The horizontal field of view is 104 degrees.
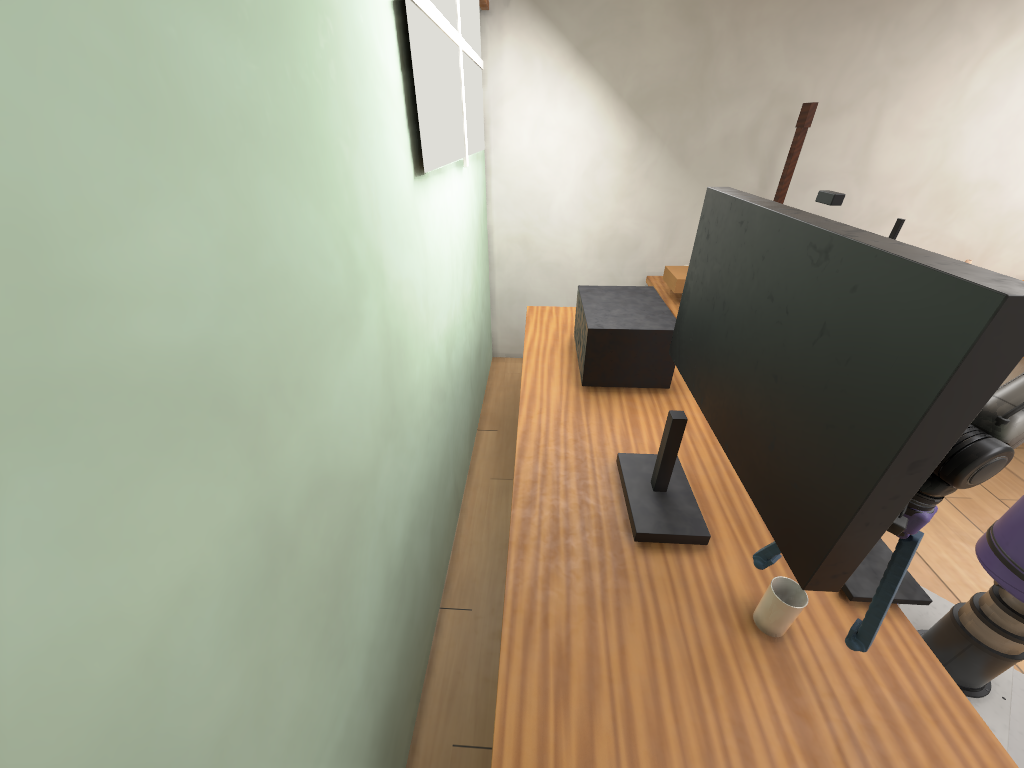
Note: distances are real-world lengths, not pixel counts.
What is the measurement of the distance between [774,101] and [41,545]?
3.481 metres

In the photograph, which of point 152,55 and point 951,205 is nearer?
point 152,55

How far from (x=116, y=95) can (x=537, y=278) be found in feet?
9.560

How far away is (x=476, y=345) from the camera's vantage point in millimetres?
2580

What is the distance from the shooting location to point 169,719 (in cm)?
42.5

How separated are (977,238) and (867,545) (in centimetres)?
373.7

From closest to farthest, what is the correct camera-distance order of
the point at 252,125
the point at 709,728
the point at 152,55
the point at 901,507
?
the point at 152,55 < the point at 252,125 < the point at 901,507 < the point at 709,728

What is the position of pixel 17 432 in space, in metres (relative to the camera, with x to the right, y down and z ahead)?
(-0.365, 0.036, 0.293)

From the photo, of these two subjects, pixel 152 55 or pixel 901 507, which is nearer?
pixel 152 55

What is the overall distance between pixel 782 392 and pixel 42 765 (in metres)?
1.028

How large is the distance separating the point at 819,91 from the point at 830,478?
2.973 meters

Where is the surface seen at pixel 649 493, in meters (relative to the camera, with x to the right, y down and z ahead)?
(0.416, 0.331, 1.204)

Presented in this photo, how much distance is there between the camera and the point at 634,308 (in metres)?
1.771

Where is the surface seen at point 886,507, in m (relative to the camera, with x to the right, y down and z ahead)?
(0.533, 0.176, 0.566)

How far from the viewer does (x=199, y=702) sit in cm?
46.4

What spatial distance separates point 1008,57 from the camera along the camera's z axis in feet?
7.509

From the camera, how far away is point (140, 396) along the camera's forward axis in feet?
1.261

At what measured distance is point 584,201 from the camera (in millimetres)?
2834

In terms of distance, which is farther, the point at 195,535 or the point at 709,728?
the point at 709,728

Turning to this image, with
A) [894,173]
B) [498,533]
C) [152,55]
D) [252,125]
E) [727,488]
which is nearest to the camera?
[152,55]

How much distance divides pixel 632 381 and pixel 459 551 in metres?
1.155

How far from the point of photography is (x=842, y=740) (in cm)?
74.9

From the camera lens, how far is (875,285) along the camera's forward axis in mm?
554
